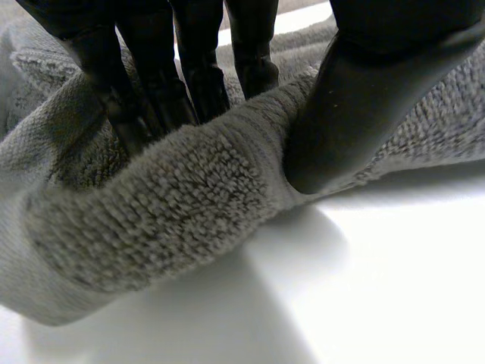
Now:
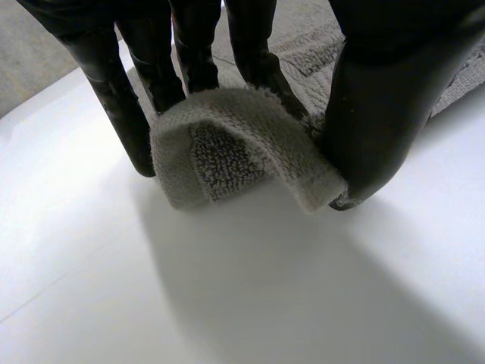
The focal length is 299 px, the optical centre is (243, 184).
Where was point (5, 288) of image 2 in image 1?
out of view
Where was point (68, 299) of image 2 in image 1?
out of view
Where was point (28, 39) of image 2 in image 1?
out of view
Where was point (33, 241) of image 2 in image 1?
out of view
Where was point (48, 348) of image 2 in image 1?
out of view
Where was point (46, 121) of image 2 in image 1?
out of view
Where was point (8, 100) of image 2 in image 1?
out of view
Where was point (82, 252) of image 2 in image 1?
out of view
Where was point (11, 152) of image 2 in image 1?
out of view
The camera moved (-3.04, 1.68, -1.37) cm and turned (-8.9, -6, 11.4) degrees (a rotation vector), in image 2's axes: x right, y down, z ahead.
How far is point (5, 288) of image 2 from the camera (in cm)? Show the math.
Match in image 1: out of view, so can't triangulate
Depth ≈ 17.5 cm
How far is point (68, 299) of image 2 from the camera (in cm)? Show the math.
Match in image 1: out of view, so can't triangulate
Depth ≈ 14.9 cm
